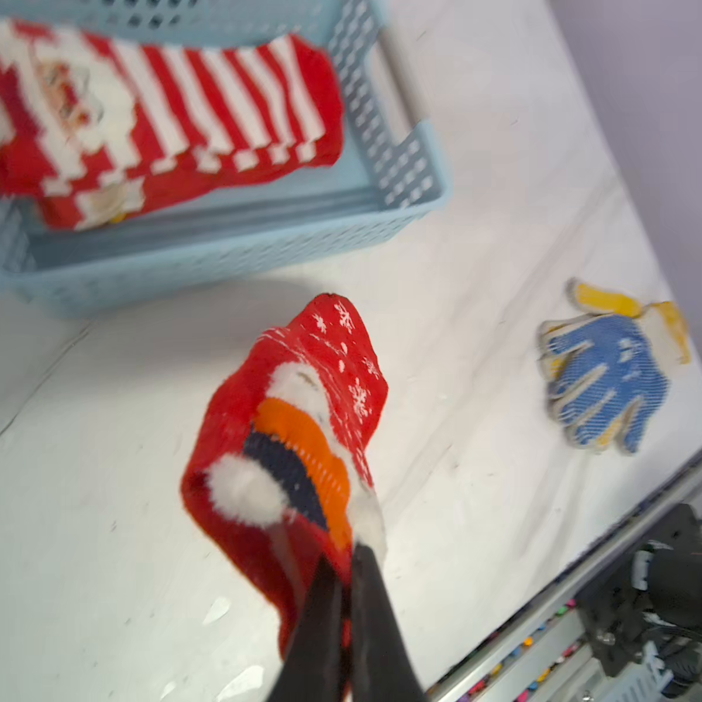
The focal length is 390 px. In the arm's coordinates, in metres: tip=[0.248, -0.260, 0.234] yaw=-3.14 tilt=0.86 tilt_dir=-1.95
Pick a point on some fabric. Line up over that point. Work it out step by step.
Fabric: at (612, 352)
Going straight down, the gripper lands at: (236, 511)
Error right in the picture: about 0.383 m
Error up in the picture: about 0.142 m
Picture right, in the arm's axes = (cos(yaw), sin(yaw)) = (cos(-3.14), sin(-3.14)) = (-1.000, -0.002)
Picture up, in the arm's axes = (-sin(yaw), cos(yaw)) = (0.002, -1.000)
Move = error right * picture right + error up * picture up = 0.383 * (-1.000, -0.002) + 0.142 * (0.002, -1.000) = (-0.383, -0.143) m
New position = tip + move = (0.248, -0.260) + (-0.383, -0.143) = (-0.135, -0.403) m
Distance to move = sqrt((-0.383)^2 + (-0.143)^2) = 0.409 m
Already lined up (within 0.02 m)? 0.409 >= 0.02, so no
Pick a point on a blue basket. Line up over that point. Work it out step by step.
Blue basket: at (331, 196)
Going straight down, the gripper lands at: (236, 511)
Error right in the picture: about 0.059 m
Error up in the picture: about 0.246 m
Picture right, in the arm's axes = (cos(yaw), sin(yaw)) = (cos(-3.14), sin(-3.14)) = (-1.000, -0.002)
Picture up, in the arm's axes = (-sin(yaw), cos(yaw)) = (0.002, -1.000)
Move = error right * picture right + error up * picture up = 0.059 * (-1.000, -0.002) + 0.246 * (0.002, -1.000) = (-0.059, -0.246) m
New position = tip + move = (0.248, -0.260) + (-0.059, -0.246) = (0.189, -0.506) m
Distance to move = sqrt((-0.059)^2 + (-0.246)^2) = 0.253 m
Already lined up (within 0.02 m)? 0.253 >= 0.02, so no
